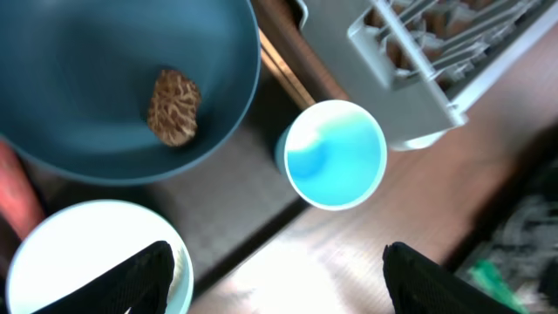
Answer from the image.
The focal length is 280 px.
[request] Distance and direction, both horizontal and vertical, from the gripper's aim to the dark-blue plate seen at 87,71?
[reply] It needs 16.3 cm left and 3.3 cm up.
[request] Please say if the light-blue cup seen at 336,154 is on the left or right of the tool.
[reply] Confirmed: right.
